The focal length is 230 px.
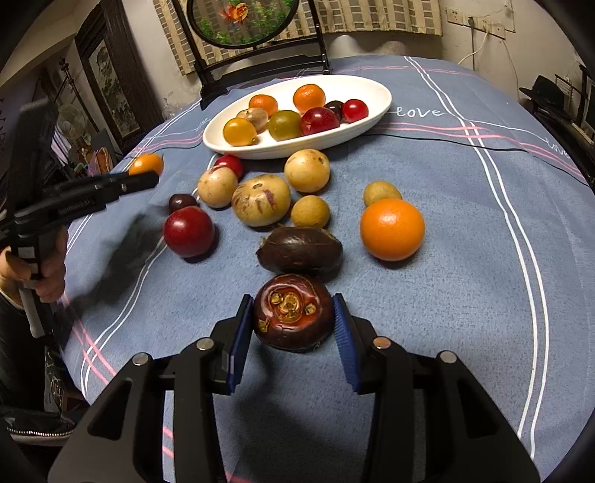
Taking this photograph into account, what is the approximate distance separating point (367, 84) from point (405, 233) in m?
0.28

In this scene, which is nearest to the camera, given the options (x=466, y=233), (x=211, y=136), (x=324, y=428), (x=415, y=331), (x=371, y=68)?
(x=324, y=428)

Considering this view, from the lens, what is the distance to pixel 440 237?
0.13 m

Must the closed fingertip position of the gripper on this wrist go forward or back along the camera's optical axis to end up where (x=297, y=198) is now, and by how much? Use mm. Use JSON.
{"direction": "forward", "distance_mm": 59}

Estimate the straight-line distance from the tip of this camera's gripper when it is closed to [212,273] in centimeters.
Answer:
7.1

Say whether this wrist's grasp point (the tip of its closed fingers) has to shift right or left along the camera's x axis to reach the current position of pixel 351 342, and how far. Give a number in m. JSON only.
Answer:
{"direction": "right", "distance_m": 0.020}

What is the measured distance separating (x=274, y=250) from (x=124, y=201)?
0.33 meters

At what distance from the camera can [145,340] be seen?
133 millimetres

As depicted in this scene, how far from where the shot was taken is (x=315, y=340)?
0.10m

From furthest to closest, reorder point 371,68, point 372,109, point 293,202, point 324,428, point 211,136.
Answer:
1. point 371,68
2. point 211,136
3. point 372,109
4. point 293,202
5. point 324,428

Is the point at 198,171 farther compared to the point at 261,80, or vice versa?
the point at 261,80

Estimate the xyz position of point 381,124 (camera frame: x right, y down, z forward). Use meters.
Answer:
(0.103, -0.141, 0.233)

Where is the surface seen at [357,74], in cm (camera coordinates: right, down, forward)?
(13.6, -36.7, 38.7)

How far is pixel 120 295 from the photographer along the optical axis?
0.17 meters

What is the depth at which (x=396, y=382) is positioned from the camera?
0.06 m

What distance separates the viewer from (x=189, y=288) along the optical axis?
15.8 cm

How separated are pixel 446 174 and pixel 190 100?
1679 mm

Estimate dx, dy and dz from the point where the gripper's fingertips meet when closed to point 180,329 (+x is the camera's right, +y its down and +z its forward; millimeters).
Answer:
(-80, 23, 7)

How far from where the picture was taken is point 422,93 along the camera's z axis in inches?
10.55

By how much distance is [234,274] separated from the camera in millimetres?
157

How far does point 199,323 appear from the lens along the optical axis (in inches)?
5.37

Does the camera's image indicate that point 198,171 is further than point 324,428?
Yes

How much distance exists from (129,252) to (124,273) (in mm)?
29

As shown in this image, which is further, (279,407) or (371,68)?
(371,68)

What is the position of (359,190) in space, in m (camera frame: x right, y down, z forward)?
(0.052, -0.043, 0.176)

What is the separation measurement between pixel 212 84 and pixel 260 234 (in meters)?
0.61

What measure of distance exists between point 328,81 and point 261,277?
0.35m
